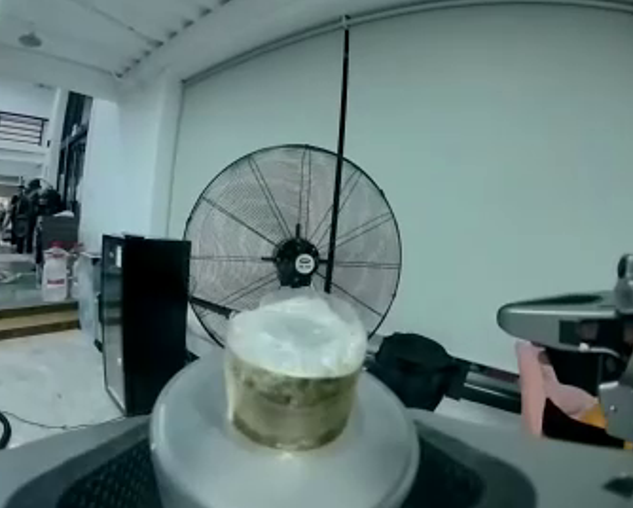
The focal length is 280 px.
What's the camera depth reading for the spot at pixel column 469, row 395?
a. 1.46 m
b. 3.03 m
a. 1.46 m

By how much does the camera's distance to the spot at pixel column 91, row 143 exceed its distance to the spot at pixel column 118, row 90?
a. 0.58 m
b. 0.17 m
c. 1.07 m
d. 0.32 m
a. 0.58 m

Any idea how far the spot at pixel column 78, row 163 is from the spot at pixel column 91, row 143?
a. 4.11 m
b. 2.11 m
b. 2.11 m

